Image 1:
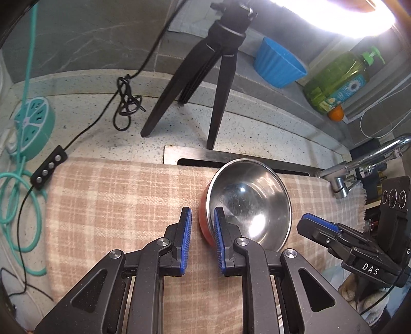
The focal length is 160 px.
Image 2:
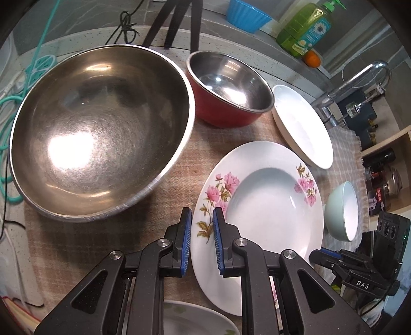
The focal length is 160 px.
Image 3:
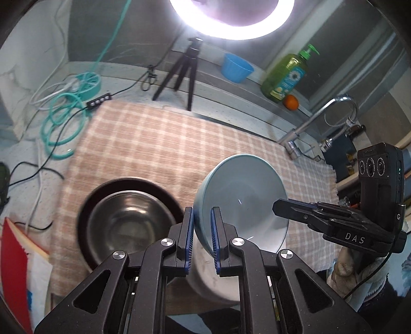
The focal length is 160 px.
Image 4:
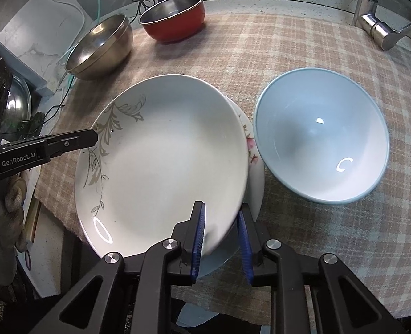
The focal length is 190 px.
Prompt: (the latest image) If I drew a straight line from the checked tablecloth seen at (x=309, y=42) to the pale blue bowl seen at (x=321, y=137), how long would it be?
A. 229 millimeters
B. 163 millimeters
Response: B

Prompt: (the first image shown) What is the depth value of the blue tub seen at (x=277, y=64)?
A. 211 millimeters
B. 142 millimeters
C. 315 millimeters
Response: A

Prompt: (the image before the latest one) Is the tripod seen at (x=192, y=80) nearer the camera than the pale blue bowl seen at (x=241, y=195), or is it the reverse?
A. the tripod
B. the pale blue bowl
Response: B

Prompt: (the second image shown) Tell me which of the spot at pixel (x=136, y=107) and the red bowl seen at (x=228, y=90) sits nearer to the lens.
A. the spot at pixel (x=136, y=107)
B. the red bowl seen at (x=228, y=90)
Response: A

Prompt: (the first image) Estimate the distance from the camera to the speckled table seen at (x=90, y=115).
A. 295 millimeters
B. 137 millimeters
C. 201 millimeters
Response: C

